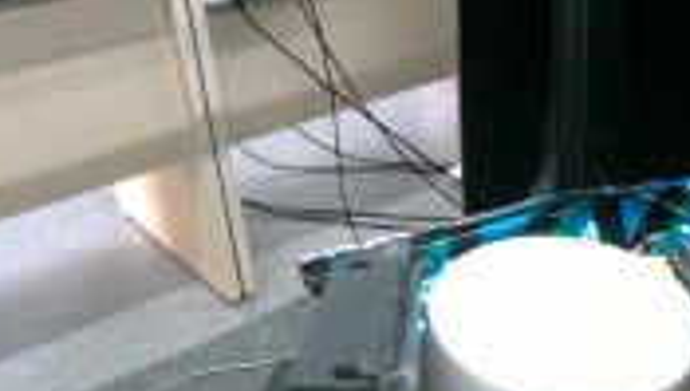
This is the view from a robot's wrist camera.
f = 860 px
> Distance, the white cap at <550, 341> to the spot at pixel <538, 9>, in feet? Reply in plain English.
The 3D distance between the white cap at <550, 341> and the spot at pixel <538, 9> comes to 4.4 ft.
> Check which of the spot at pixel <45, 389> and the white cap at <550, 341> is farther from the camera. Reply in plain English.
Of the spot at pixel <45, 389> and the white cap at <550, 341>, the one farther from the camera is the spot at pixel <45, 389>.
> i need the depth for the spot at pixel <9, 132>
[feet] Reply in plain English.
The picture puts the spot at pixel <9, 132> at a depth of 4.7 ft.
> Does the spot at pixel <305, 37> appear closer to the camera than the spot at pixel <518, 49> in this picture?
No
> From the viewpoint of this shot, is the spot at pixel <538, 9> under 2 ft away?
No
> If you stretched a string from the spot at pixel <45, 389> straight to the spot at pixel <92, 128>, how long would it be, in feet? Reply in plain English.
From the spot at pixel <45, 389> to the spot at pixel <92, 128> it is 1.6 ft.
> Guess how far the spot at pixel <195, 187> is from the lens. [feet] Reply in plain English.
From the look of it, the spot at pixel <195, 187> is 5.6 ft from the camera.
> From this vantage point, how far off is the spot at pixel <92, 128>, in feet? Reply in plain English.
The range from the camera to the spot at pixel <92, 128> is 4.9 ft.
